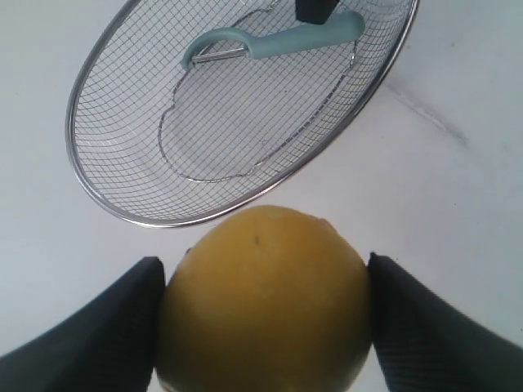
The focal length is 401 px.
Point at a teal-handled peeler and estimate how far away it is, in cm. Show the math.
Location: (282, 45)
Edges: (185, 52), (364, 22)
Size in pixels = sqrt((364 - 185)^2 + (52 - 22)^2) = 181 px
True size: about 16.6 cm
Depth = focal length * true size / size in pixels = 401 * 16.6 / 181 = 36.8 cm
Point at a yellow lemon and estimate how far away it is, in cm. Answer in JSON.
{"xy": [264, 302], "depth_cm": 9.0}
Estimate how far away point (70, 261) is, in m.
0.36
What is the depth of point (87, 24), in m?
0.46
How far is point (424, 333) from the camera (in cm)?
8.1
